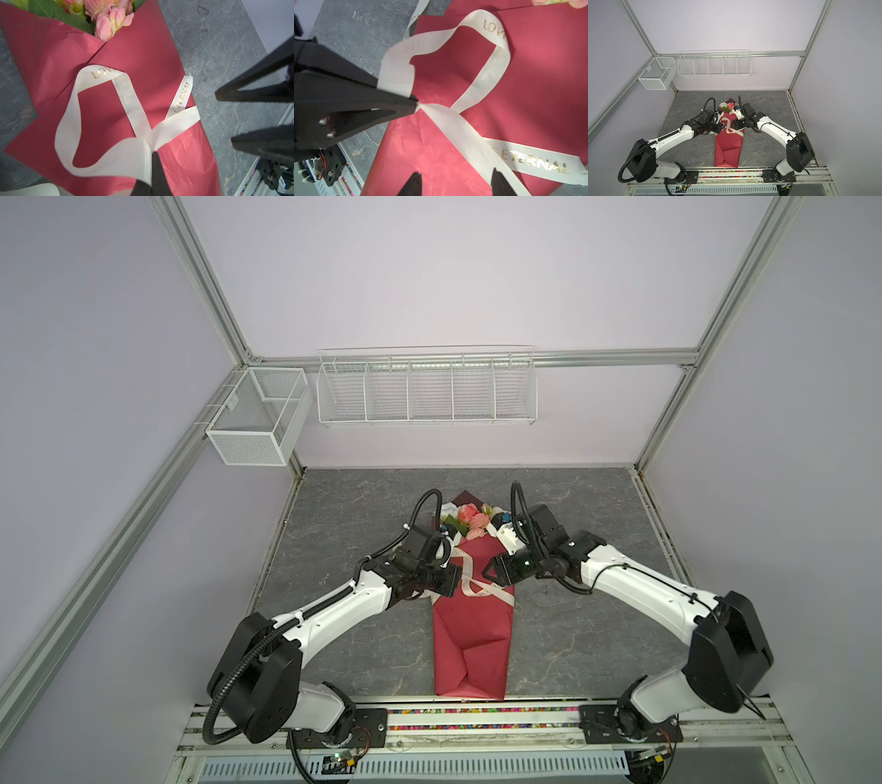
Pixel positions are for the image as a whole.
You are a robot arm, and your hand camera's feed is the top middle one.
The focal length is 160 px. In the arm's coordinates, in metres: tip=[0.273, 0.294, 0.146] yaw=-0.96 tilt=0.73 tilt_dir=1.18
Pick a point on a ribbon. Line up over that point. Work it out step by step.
Ribbon: at (487, 71)
Where the gripper would land: (483, 154)
Gap right in the picture ~ 0.000 m
Gap up in the picture ~ 0.082 m
Picture right, in the arm's axes = (cos(yaw), sin(yaw)) = (cos(-0.96), sin(-0.96)) = (0.574, -0.819)
Picture up, in the arm's axes = (-sin(yaw), cos(yaw)) = (0.819, 0.574)
Move = gap right * picture right + gap up * picture up = 0.000 * (0.574, -0.819) + 0.082 * (0.819, 0.574) = (0.067, 0.047) m
New position = tip + move = (0.273, 0.294) + (0.067, 0.047) = (0.340, 0.341) m
Distance to move = sqrt(0.067**2 + 0.047**2) = 0.082 m
Lined up before the move (within 0.02 m)? 0.082 >= 0.02, so no
